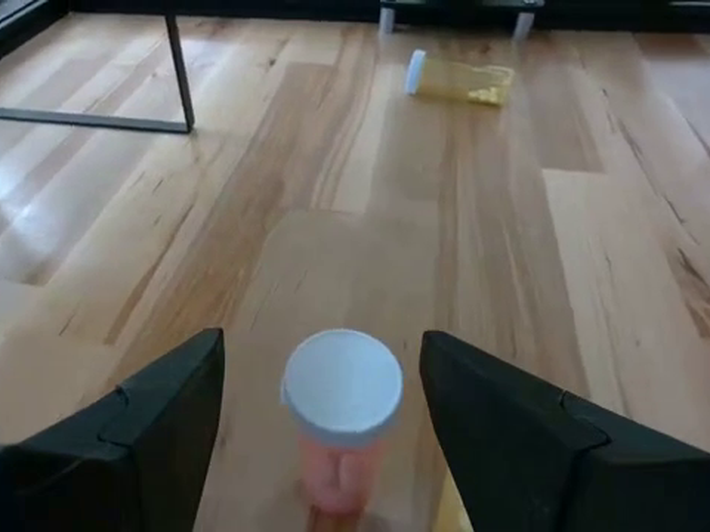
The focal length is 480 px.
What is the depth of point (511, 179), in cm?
24.7
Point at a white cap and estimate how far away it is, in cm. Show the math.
Location: (342, 379)
Edge pixels: (288, 361), (394, 413)
Apparent size = √((394 - 288)² + (413 - 361)²) = 118 px
Actual size ≈ 2.5 cm
Depth = focal length · actual size / apparent size = 480 · 2.5 / 118 = 10.2 cm
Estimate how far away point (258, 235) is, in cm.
22.7
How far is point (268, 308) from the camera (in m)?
0.196
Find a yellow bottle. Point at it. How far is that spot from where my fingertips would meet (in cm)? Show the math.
Where the fingertips would meet: pixel (333, 353), depth ≈ 11.0 cm
Yellow bottle: pixel (441, 79), depth ≈ 31.1 cm
Forward = object depth - fingertip depth = 31.1 - 11.0 = 20.1 cm
Right of the fingertips ≈ 9.0 cm
Down from the fingertips ≈ -14.4 cm
Straight-line distance = √(forward² + right² + down²) = √(20.1² + 9.0² + (-14.4)²) = 26.3 cm
